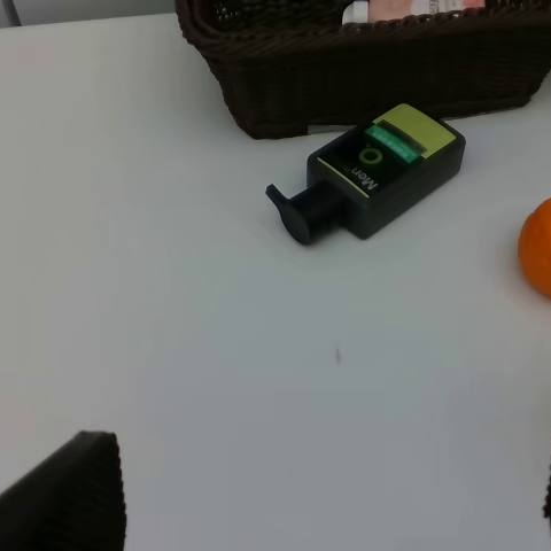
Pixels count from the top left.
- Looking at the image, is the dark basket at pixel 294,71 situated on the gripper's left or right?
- To reach the dark basket at pixel 294,71, the hand has to go left.
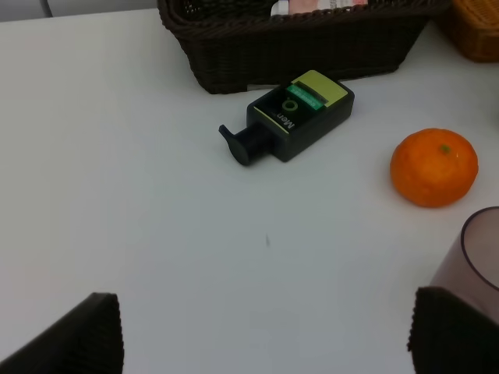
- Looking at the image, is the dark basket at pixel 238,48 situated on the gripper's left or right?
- To reach the dark basket at pixel 238,48, the hand has to go left.
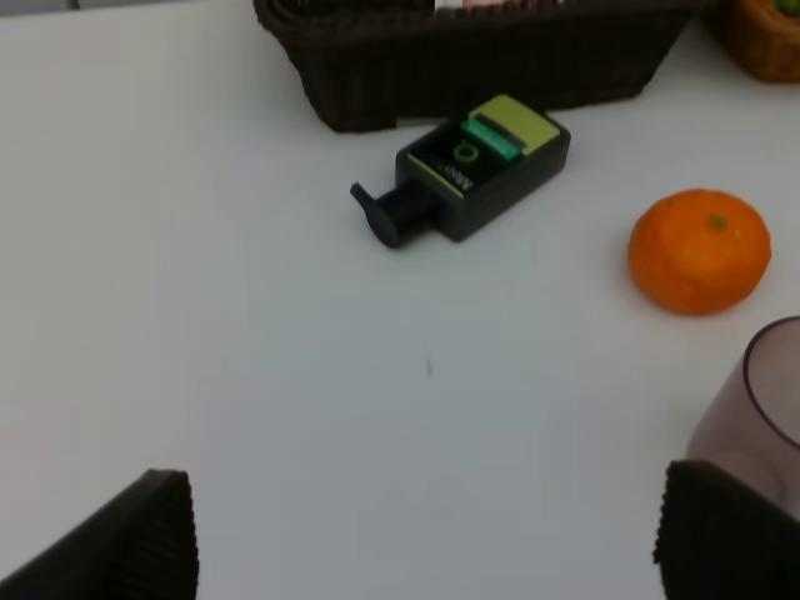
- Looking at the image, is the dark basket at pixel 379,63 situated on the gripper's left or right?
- To reach the dark basket at pixel 379,63, the hand has to go left.
